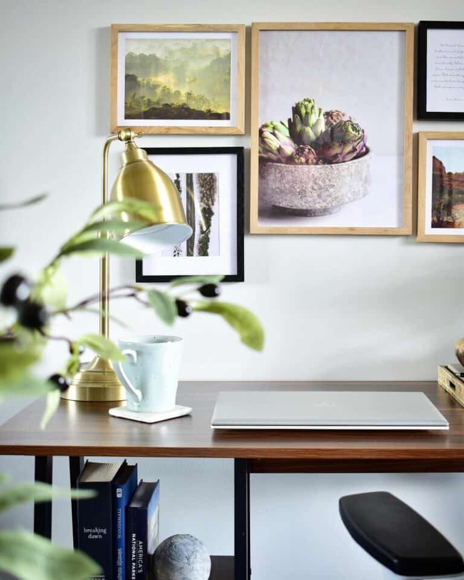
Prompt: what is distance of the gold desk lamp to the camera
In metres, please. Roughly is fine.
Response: 1.6

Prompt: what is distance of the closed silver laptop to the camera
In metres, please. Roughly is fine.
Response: 1.5

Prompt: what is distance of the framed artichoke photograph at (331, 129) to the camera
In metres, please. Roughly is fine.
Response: 1.8

